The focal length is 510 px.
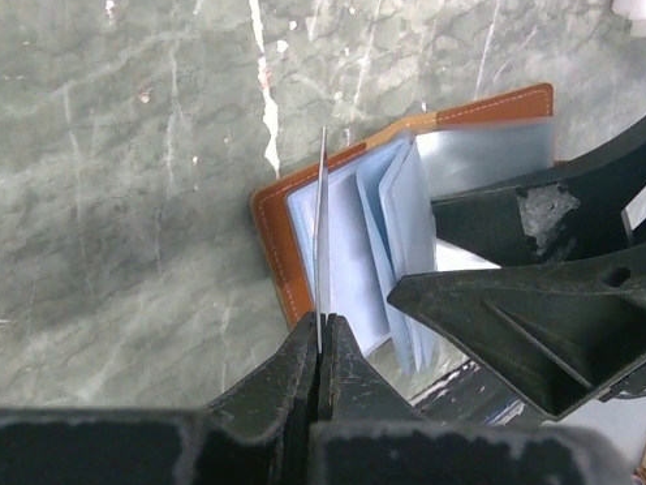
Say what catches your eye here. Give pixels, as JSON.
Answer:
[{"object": "credit card", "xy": [321, 226]}]

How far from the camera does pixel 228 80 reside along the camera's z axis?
0.177m

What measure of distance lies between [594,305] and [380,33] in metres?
0.136

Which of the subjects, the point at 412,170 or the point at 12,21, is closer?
the point at 12,21

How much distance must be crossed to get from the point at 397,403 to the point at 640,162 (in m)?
0.176

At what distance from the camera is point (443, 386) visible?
0.310 m

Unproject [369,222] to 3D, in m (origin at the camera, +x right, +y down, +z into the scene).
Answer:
(0.019, -0.008, 0.206)

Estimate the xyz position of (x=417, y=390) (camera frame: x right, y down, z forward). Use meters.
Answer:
(0.056, 0.087, 0.295)

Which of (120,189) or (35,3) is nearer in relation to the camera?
(35,3)

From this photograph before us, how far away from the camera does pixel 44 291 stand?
0.518 feet

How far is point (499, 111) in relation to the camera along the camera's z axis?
0.248 metres

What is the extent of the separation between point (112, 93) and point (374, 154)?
0.101m

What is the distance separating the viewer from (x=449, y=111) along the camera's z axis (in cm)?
23.2

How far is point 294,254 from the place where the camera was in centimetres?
20.3

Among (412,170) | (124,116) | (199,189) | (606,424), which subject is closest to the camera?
(124,116)

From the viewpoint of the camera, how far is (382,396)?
8.6cm

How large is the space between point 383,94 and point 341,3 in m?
0.041

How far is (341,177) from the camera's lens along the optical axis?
21.1 centimetres
